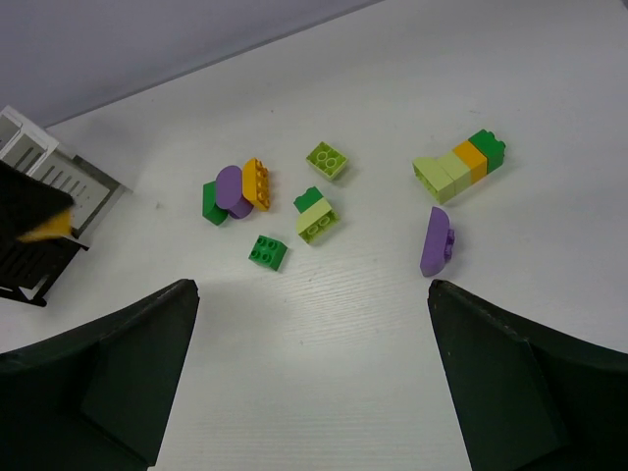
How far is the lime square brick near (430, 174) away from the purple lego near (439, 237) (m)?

0.070m

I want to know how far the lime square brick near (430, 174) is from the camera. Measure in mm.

389mm

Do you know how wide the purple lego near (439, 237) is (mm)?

25mm

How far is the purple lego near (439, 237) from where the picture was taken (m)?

0.360m

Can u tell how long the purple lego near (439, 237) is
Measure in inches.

2.3in

